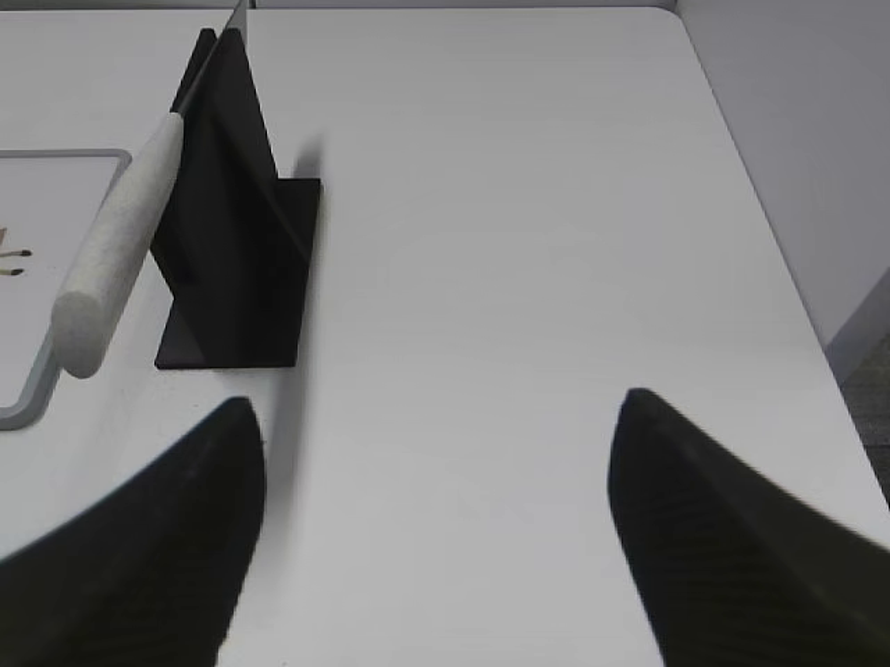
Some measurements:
Aligning the TCP with the black stand at (x=230, y=236) requires a shift to the left.
Along the gripper's pointing direction, the black stand at (x=230, y=236) lies ahead of the fingertips by 0.247 metres.
